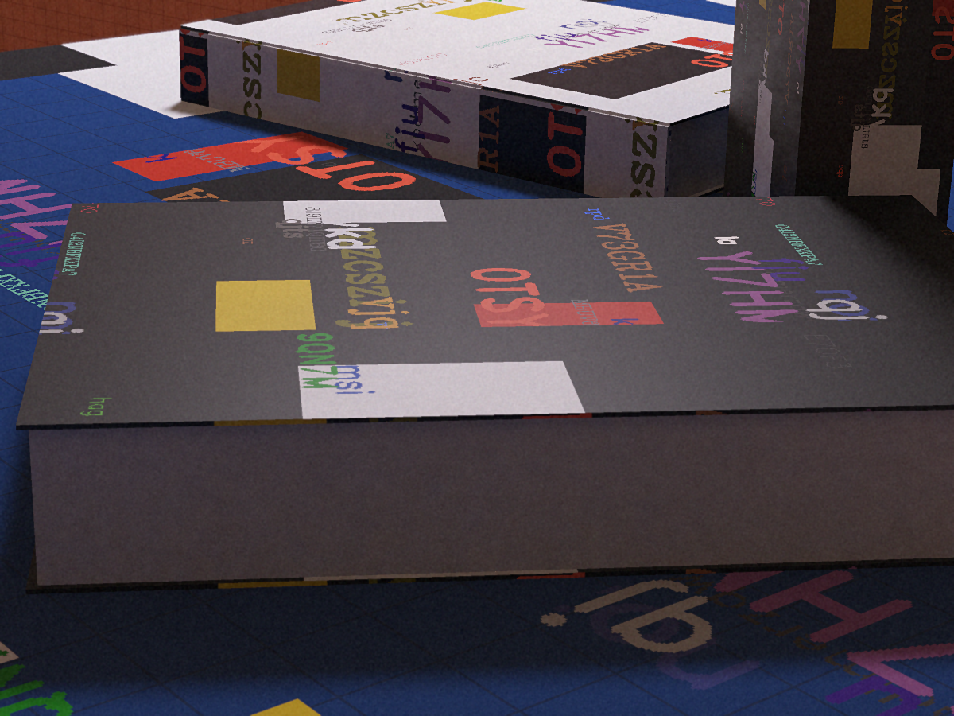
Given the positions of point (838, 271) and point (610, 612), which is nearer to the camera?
point (610, 612)

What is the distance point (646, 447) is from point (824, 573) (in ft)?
0.140

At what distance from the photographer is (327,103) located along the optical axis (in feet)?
2.252

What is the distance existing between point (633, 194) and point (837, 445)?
246mm

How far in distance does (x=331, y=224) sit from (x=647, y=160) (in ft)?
0.523

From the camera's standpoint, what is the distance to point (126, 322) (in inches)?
16.18

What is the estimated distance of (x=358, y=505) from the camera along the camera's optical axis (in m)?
0.374

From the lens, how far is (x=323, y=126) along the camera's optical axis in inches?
27.18

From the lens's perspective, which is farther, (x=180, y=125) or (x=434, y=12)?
(x=434, y=12)

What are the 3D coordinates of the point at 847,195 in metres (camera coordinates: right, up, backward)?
(0.095, 0.042, -0.531)

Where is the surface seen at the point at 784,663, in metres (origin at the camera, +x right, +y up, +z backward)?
(0.052, -0.052, -0.353)

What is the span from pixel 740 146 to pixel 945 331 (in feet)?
0.628

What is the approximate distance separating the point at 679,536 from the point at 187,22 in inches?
176.34

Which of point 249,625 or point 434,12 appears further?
point 434,12

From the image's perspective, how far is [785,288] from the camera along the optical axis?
0.441 metres

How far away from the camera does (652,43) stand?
71.1cm

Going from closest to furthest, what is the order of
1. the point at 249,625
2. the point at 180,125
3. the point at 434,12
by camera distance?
the point at 249,625 < the point at 180,125 < the point at 434,12

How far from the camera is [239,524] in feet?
1.222

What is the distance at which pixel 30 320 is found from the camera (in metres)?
0.510

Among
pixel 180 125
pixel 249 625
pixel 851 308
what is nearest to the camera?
pixel 249 625

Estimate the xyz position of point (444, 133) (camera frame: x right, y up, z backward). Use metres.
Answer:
(-0.010, 0.071, -0.657)

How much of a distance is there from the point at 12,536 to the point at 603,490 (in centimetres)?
11.3

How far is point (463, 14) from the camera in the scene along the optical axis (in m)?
0.752
